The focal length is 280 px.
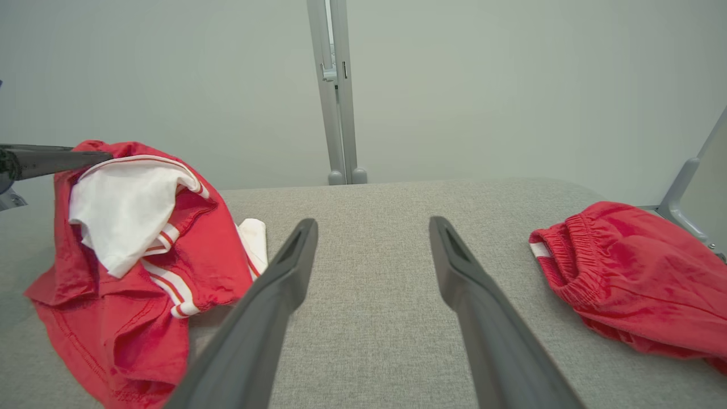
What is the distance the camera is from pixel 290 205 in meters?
0.368

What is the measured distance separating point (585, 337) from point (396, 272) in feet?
0.498

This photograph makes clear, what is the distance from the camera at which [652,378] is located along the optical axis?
0.179 meters

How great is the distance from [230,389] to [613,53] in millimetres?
813

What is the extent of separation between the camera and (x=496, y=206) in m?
0.342

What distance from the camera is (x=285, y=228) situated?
0.321 meters

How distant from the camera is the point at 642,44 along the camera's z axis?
1.767 ft

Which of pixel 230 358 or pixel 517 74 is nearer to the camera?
pixel 230 358

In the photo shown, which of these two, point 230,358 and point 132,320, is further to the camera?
point 132,320

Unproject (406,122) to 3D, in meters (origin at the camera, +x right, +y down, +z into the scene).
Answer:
(0.100, -0.187, 0.648)

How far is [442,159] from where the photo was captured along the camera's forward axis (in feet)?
2.272

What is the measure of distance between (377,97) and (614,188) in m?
0.667

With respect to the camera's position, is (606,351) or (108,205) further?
(108,205)

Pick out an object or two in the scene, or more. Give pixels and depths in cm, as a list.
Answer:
- grey post [329, 91]: 61.0 cm

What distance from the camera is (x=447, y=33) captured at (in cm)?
54.8

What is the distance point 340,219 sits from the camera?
1.092ft

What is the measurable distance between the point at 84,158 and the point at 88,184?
34 millimetres

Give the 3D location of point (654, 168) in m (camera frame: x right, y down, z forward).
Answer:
(0.742, -0.090, 0.684)
